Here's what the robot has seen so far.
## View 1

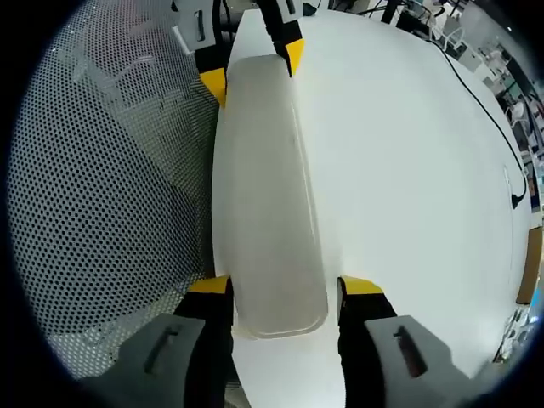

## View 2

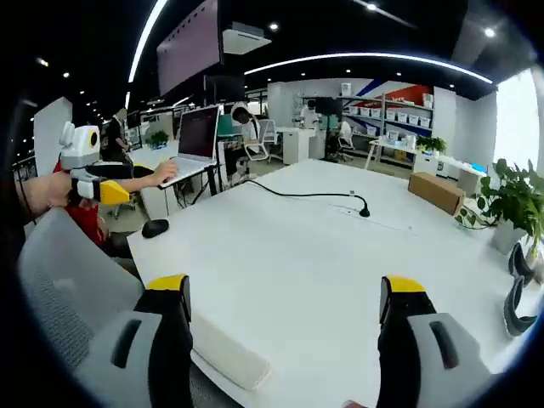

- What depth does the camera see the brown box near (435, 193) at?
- 59.1cm
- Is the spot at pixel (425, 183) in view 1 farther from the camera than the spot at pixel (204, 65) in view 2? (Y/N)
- N
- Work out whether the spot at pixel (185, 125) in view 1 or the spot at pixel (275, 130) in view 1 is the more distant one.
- the spot at pixel (185, 125) in view 1
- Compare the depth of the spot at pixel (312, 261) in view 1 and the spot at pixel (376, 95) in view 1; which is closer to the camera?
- the spot at pixel (312, 261) in view 1
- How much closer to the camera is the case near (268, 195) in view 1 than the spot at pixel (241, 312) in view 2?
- 16.2cm
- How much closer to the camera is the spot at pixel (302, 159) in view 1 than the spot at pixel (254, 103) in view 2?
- 609.0cm
